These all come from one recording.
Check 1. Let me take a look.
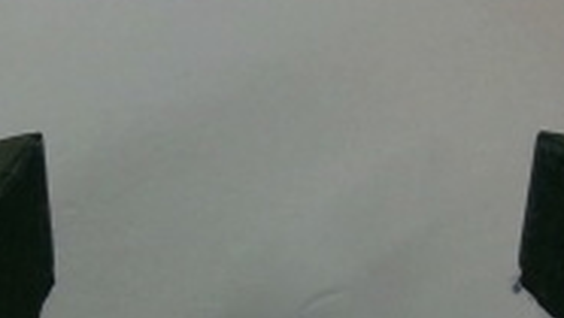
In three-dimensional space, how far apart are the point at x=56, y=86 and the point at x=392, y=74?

approx. 9.3 cm

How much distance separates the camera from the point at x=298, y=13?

approx. 19.6 cm

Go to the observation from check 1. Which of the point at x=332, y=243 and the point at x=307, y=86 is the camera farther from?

the point at x=307, y=86

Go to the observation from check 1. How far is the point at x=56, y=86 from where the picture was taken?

approx. 17.7 cm

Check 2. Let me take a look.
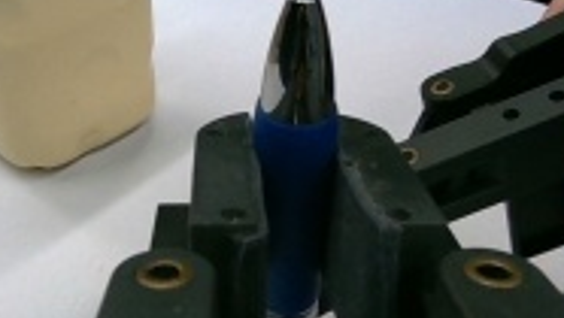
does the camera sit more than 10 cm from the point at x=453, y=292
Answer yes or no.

no

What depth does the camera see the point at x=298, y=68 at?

approx. 8.8 cm

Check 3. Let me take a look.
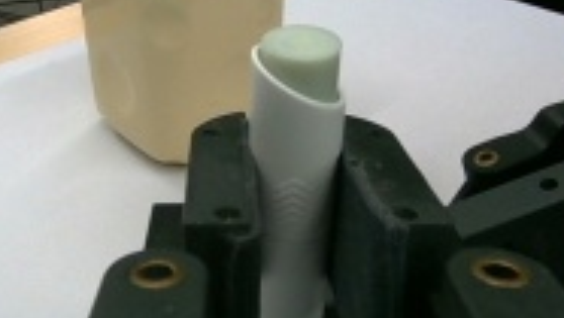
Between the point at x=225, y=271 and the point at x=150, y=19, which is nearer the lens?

the point at x=225, y=271

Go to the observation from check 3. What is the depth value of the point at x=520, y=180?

approx. 14.1 cm

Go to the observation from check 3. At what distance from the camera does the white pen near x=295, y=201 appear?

approx. 9.4 cm

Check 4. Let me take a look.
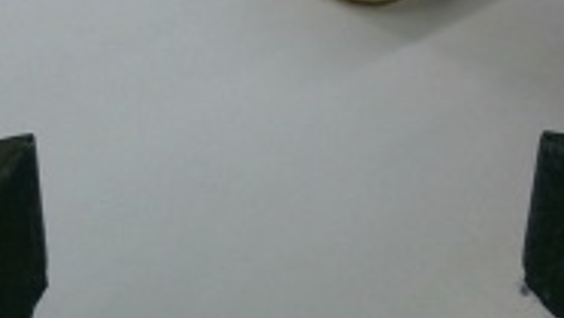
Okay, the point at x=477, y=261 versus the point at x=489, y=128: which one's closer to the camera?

the point at x=477, y=261

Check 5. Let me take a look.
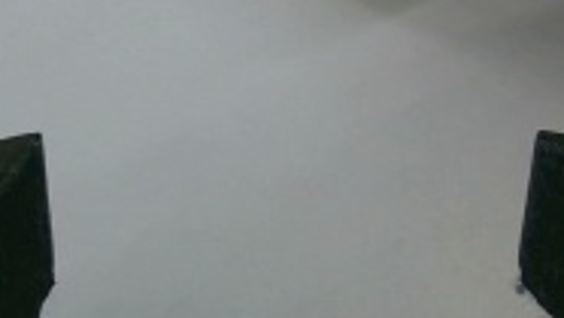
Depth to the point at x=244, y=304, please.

approx. 20.1 cm

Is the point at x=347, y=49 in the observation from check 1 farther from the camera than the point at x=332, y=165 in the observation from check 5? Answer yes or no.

no

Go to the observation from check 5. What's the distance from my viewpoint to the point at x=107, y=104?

approx. 27.3 cm

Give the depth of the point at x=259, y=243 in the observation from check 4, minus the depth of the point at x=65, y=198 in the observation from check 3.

-8.7 cm

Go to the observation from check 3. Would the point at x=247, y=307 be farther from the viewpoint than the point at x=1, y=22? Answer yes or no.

no

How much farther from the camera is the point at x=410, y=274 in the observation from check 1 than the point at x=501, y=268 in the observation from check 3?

7.9 cm

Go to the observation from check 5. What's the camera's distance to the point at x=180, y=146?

approx. 25.4 cm

